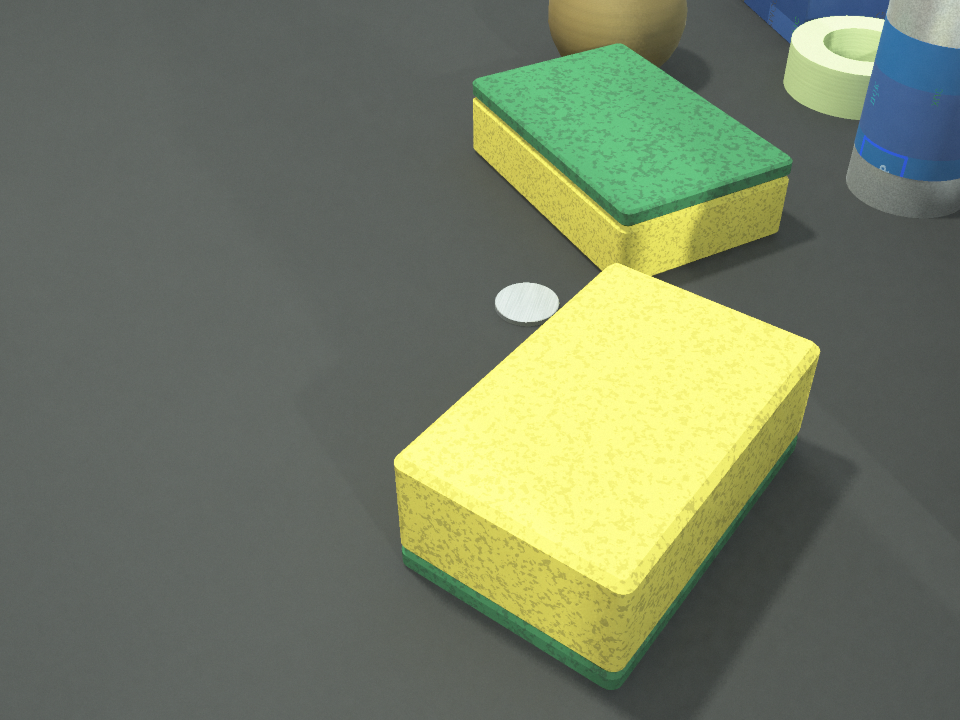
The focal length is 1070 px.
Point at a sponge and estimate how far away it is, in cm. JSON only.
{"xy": [629, 159], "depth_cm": 34.8}
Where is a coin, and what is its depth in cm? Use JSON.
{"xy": [526, 304], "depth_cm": 33.5}
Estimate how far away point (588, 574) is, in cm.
21.4
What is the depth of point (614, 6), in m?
0.412
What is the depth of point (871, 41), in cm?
45.0
